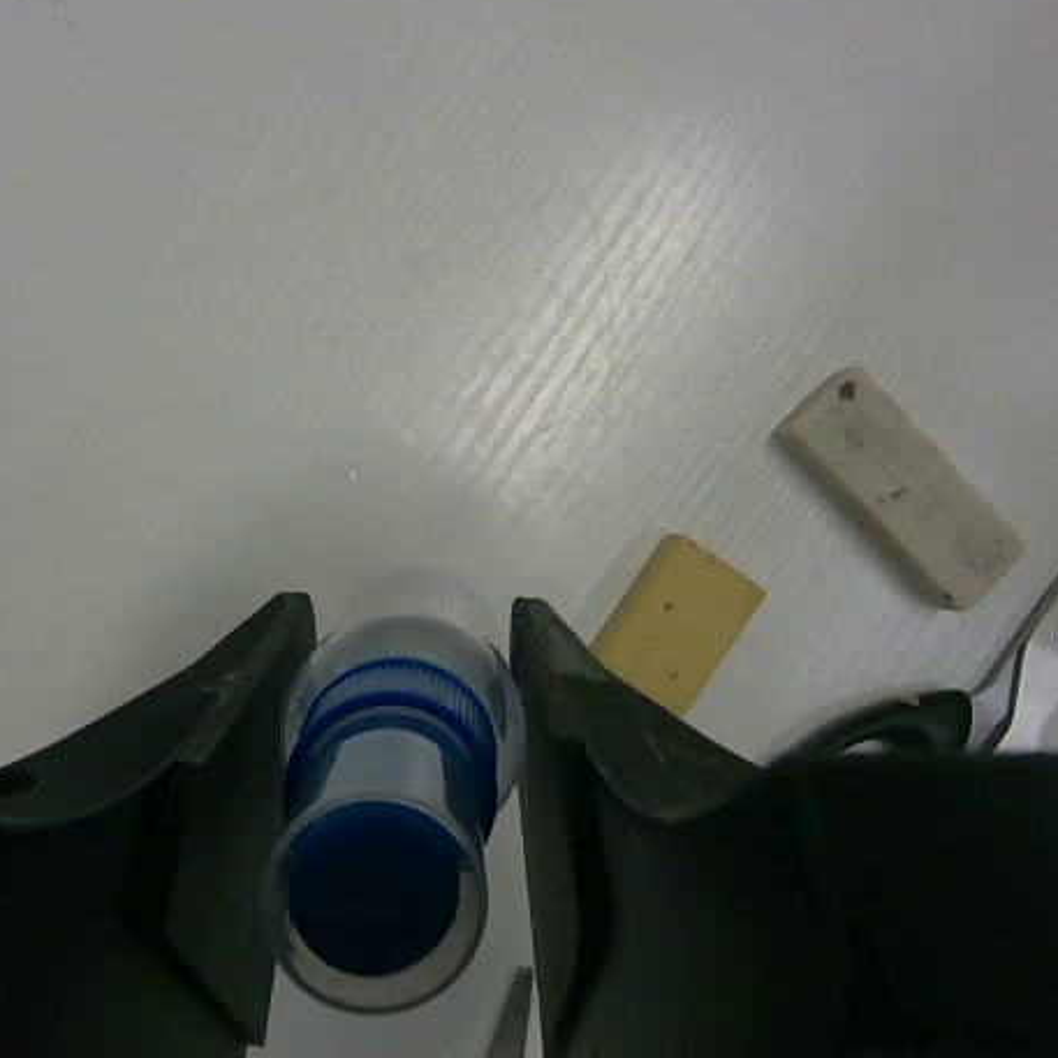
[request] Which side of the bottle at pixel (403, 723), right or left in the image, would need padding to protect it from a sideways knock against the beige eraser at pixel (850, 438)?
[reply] right
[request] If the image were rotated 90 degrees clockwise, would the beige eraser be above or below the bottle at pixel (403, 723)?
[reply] below
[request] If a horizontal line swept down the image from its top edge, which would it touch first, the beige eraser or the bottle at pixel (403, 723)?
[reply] the beige eraser
